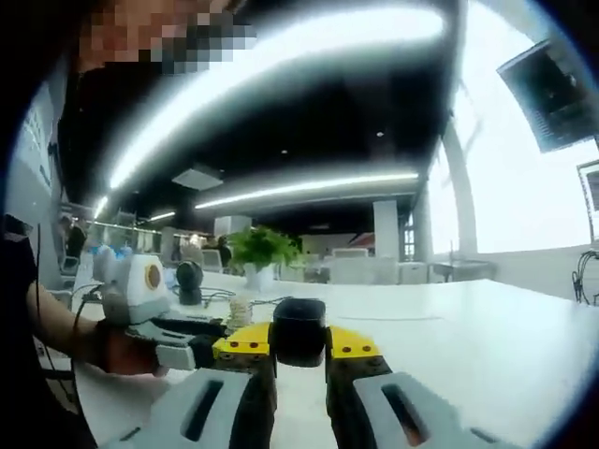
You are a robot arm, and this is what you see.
The range from the camera to the black cap at (298, 331) is 0.3 feet.
The camera sees the spot at (169, 208) at a depth of 15.3 feet.
Between the spot at (146, 271) and the spot at (420, 144), the object deeper in the scene is the spot at (420, 144).
Measured from the camera, the spot at (294, 117) sits behind the spot at (372, 262) by 3.2 feet.
Measured point to point, the spot at (169, 208) and the black cap at (298, 331) are 20.0 feet apart.
